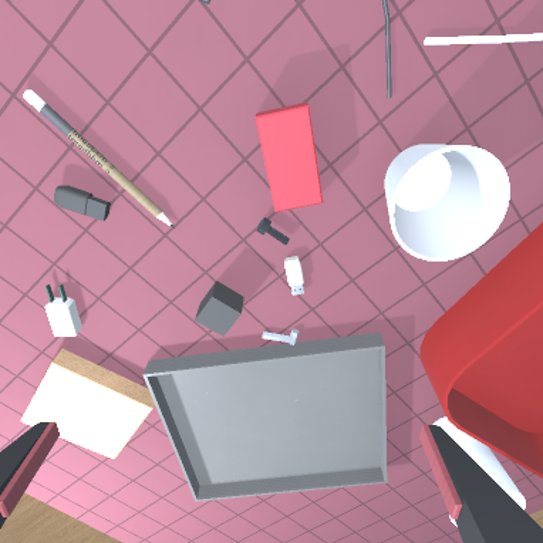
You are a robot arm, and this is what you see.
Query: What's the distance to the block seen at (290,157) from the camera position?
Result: about 34.1 cm
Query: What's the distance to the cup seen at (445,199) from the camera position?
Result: about 37.2 cm
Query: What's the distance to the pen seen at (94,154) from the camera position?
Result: about 36.1 cm
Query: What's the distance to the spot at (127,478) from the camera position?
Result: about 55.9 cm
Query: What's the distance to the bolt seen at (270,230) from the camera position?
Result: about 38.6 cm
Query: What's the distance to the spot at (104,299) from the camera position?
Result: about 43.2 cm
